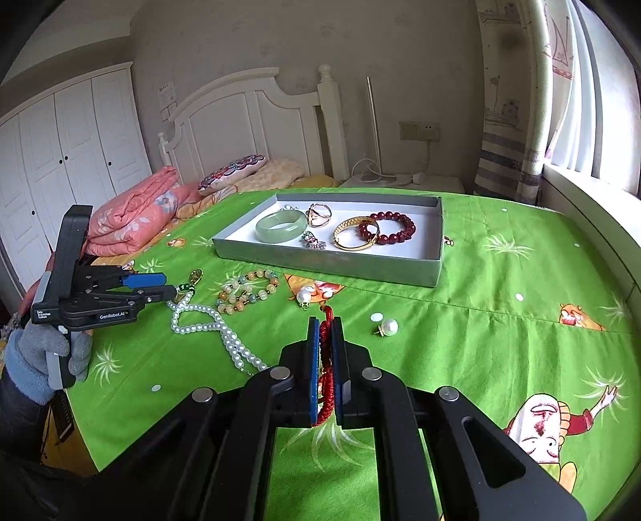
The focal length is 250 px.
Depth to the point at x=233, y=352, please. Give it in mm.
189
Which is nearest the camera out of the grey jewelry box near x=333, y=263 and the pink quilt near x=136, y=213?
grey jewelry box
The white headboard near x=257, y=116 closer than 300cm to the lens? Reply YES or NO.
YES
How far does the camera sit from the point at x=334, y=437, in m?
0.125
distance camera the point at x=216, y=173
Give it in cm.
104.0
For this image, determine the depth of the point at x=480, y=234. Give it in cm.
28.1
